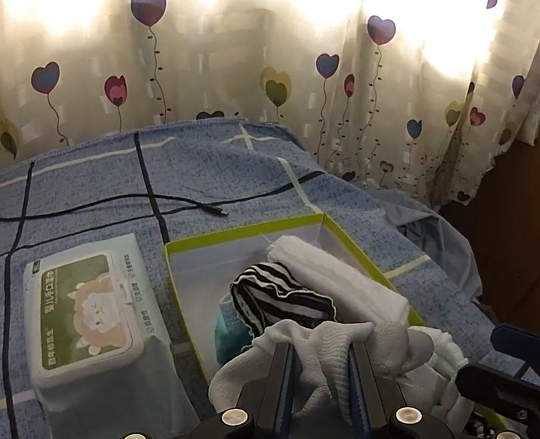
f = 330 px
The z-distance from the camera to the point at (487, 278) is 85.0 centimetres.
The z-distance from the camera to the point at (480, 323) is 25.7 centimetres.
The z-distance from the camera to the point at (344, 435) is 9.6 centimetres.
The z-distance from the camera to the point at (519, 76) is 57.0 centimetres.
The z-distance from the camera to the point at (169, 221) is 31.9 centimetres.
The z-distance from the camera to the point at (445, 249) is 65.1 centimetres.
